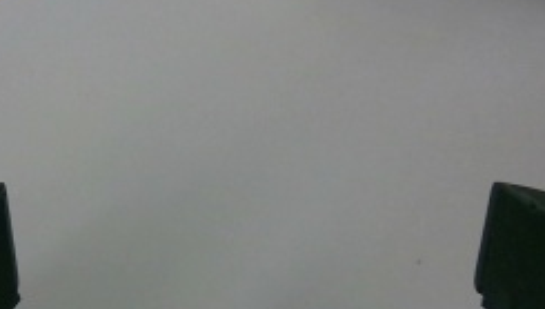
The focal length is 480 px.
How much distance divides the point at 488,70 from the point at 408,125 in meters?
0.067

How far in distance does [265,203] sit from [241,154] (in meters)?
0.033

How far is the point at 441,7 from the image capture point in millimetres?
335

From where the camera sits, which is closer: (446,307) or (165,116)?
(446,307)

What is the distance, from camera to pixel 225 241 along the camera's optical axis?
212 millimetres

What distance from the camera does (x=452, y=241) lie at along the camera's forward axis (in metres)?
0.214

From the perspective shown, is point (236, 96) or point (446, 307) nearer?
point (446, 307)

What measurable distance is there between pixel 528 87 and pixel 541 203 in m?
0.214

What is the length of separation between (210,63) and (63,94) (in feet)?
0.300

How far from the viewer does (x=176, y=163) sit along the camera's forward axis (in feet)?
0.795

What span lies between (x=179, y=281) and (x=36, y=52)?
0.667 ft

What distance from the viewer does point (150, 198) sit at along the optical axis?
0.744 feet

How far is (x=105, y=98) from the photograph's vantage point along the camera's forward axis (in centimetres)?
27.6

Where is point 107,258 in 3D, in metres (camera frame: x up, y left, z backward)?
(-0.046, 0.073, -0.204)

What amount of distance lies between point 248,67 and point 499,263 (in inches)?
8.59

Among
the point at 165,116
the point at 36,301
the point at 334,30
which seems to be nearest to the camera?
the point at 36,301

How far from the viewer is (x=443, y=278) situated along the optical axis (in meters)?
0.203

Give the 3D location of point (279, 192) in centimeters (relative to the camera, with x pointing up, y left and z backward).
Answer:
(-1.8, -0.2, -23.1)

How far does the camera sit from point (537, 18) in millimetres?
323

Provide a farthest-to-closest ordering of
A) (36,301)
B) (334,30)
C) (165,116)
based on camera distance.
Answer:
(334,30) → (165,116) → (36,301)

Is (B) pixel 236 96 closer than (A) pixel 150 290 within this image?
No

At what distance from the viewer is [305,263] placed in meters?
0.206

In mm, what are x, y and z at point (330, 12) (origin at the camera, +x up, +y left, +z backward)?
(95, -37, -334)
